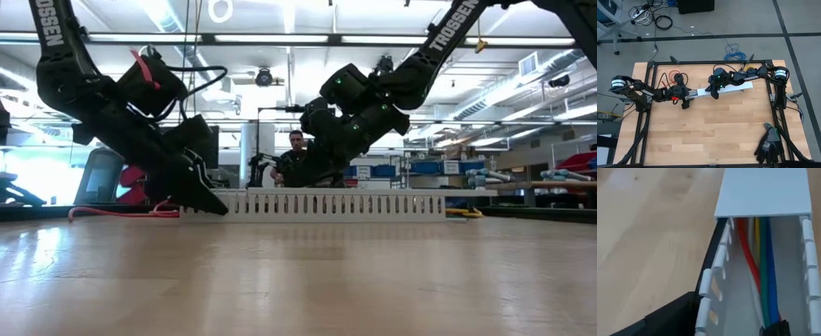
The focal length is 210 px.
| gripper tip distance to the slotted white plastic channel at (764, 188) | 7.0 cm |
